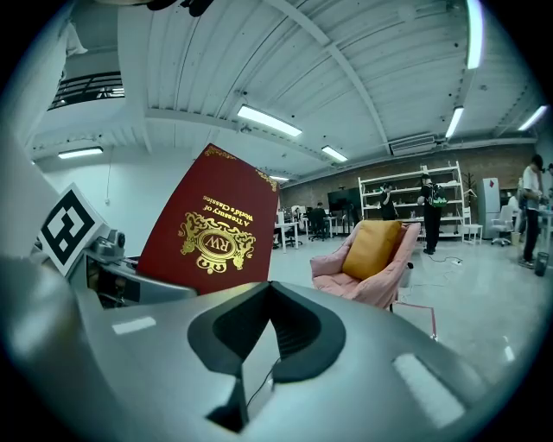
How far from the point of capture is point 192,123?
1642mm

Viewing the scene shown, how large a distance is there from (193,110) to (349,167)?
4.90 metres

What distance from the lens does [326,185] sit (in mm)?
4971

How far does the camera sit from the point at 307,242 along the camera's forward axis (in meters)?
4.21

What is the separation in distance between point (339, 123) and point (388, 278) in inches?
118.01

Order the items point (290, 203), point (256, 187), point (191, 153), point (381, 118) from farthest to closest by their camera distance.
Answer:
point (290, 203)
point (191, 153)
point (381, 118)
point (256, 187)

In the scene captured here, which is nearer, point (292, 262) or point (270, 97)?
point (270, 97)

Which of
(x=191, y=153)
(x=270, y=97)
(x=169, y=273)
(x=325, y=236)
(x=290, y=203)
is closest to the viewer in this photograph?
(x=169, y=273)

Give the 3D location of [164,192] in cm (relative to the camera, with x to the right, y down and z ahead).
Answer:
(-249.8, -58.0, 239.3)

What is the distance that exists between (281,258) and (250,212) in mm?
2803

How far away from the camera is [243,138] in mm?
2735

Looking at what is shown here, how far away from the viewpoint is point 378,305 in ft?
1.68

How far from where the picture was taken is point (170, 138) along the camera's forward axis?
2.08 meters

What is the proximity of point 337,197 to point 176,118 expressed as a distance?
493.1 centimetres

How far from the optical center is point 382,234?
2.660ft

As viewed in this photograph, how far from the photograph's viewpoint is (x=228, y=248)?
183 millimetres

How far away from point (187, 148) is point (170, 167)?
0.65 metres

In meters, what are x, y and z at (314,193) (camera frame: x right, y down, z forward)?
(1.686, -1.065, 5.395)

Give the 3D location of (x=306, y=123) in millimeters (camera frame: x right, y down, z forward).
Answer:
(642, -1982, 2337)

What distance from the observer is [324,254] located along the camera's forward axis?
2871 mm

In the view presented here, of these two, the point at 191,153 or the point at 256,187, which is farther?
the point at 191,153

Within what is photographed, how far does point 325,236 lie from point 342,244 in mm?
3632

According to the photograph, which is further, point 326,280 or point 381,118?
point 381,118
